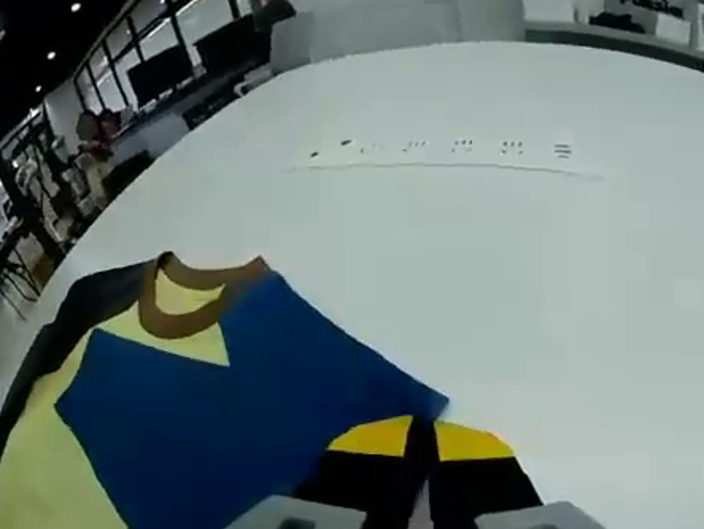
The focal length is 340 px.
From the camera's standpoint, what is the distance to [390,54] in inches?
26.73

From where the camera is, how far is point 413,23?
0.741 m

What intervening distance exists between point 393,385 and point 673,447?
0.123 m

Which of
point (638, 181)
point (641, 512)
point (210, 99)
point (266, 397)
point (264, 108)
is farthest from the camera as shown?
point (210, 99)

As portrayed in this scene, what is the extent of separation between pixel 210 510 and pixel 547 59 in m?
0.700

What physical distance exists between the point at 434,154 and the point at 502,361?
0.188 meters

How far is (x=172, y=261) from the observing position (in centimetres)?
26.0

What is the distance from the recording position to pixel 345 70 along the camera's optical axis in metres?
0.633

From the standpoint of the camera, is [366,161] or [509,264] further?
[366,161]

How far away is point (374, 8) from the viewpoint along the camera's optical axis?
2.488 feet

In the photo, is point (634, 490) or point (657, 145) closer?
point (634, 490)

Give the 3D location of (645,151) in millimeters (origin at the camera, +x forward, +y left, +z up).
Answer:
(194, -247, 102)

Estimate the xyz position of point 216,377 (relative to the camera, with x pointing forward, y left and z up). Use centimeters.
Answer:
(15.7, 7.2, -5.7)

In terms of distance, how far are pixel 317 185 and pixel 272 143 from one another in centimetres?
16.2

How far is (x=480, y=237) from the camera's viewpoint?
0.593 feet

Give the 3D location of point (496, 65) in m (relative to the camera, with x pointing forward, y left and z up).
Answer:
(0.433, -0.217, 0.323)

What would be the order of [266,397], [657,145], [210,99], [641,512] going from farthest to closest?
[210,99] > [657,145] > [266,397] > [641,512]

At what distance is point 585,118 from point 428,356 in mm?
295

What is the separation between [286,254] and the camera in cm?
22.1

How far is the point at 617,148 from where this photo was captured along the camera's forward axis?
0.674 feet

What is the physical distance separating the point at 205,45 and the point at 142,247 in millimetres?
3473

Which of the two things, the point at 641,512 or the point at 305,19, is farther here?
the point at 305,19

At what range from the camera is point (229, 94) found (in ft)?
6.221
